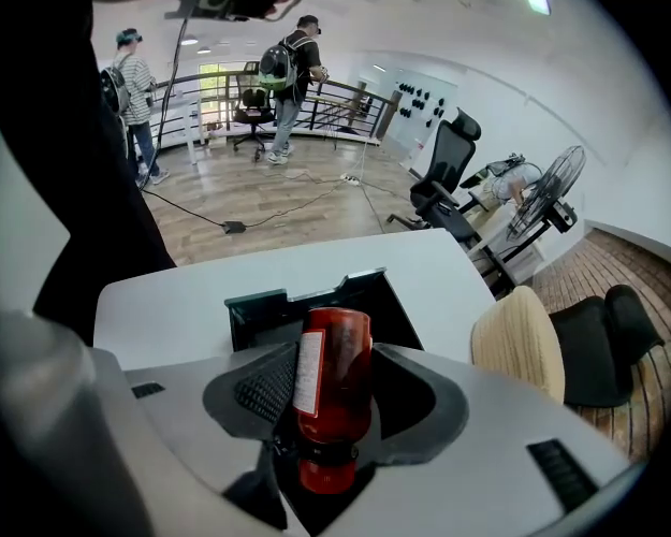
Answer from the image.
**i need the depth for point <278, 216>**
126.4 centimetres.

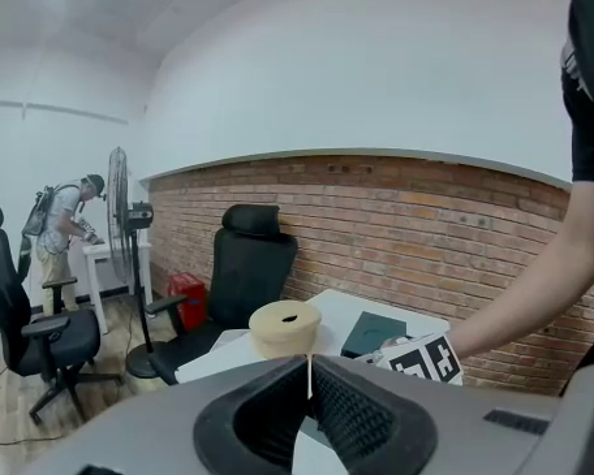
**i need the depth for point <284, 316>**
52.9 centimetres.

